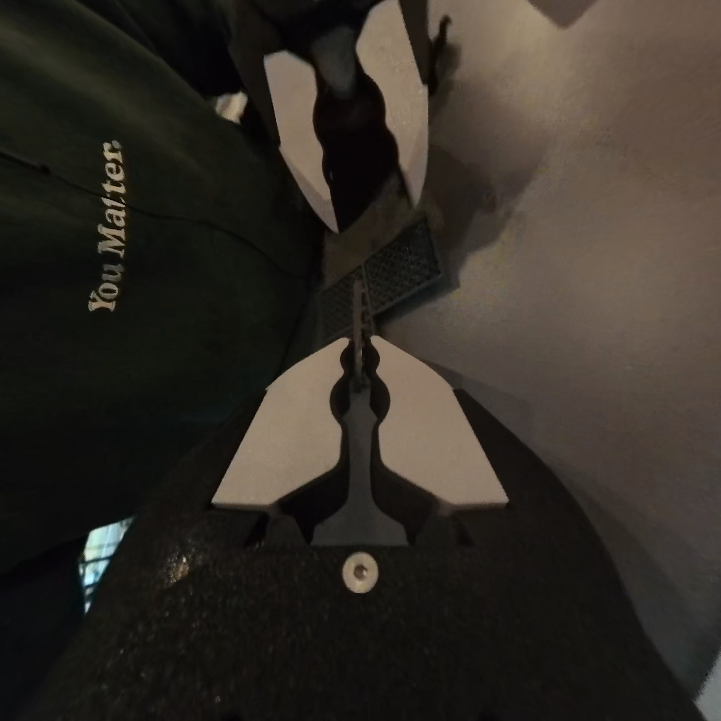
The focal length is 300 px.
By my estimate, the spot at pixel x=412, y=668 is 4 centimetres from the camera.
The additional distance from the camera to the spot at pixel x=5, y=687, beyond the spot at pixel x=398, y=46, is 6 centimetres.
The spot at pixel x=186, y=259 is more remote from the camera than the spot at pixel x=534, y=386 by 11 centimetres.
The depth of the spot at pixel x=77, y=194 is 23 centimetres.
The spot at pixel x=398, y=46 lies at a distance from the spot at pixel x=412, y=668 of about 23 centimetres.
The distance between the camera and the spot at pixel x=588, y=195 comes out to 15 centimetres.
